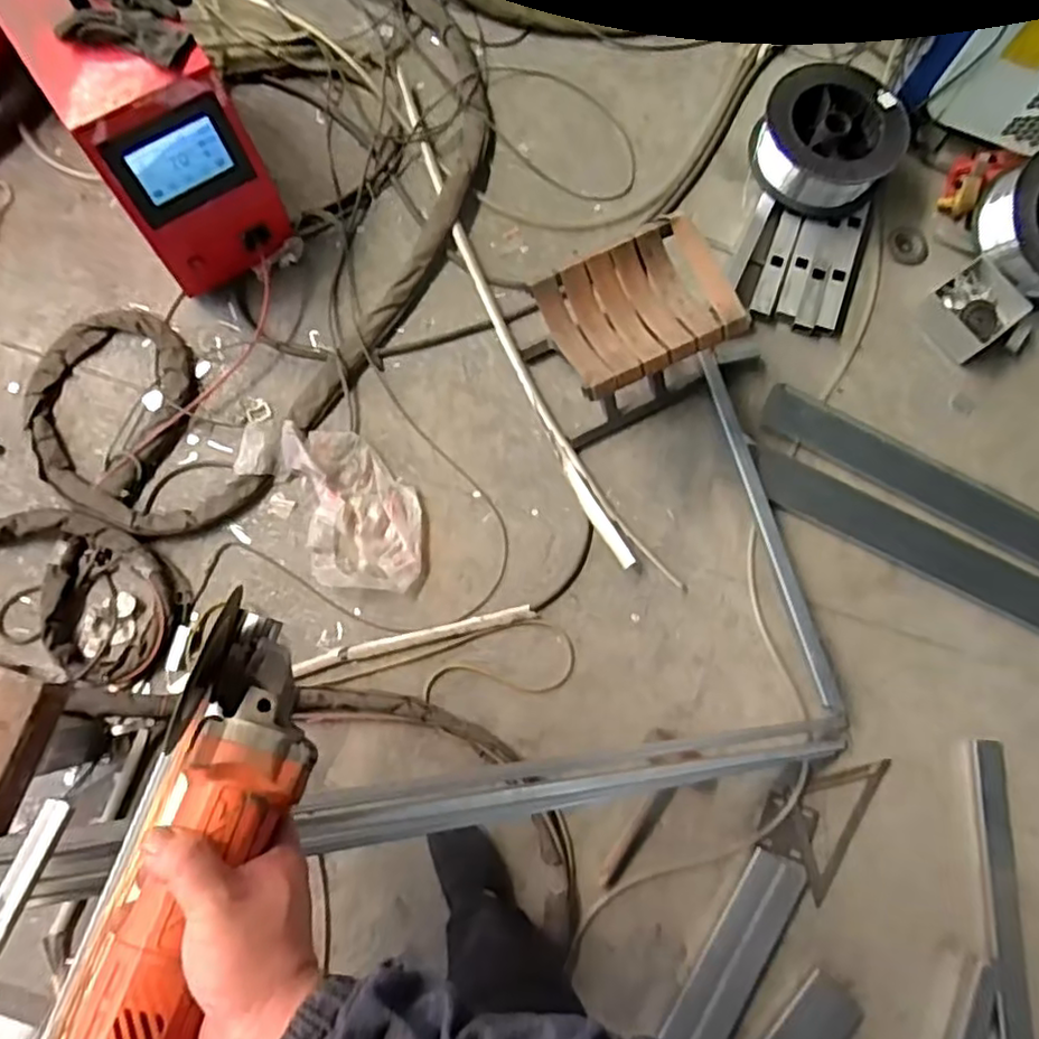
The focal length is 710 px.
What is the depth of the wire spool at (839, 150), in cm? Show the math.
Edge pixels: (751, 138), (910, 138)
Real span ≈ 33.4 cm
Span in pixels = 910 − 751 = 159 px
Distance from the camera = focal length × real span / span in pixels = 710 × 33.4 / 159 = 149.1 cm
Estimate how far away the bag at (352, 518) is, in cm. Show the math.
Edge pixels: (351, 431), (351, 589)
Real span ≈ 30.3 cm
Span in pixels = 589 − 431 = 158 px
Distance from the camera = focal length × real span / span in pixels = 710 × 30.3 / 158 = 136.2 cm
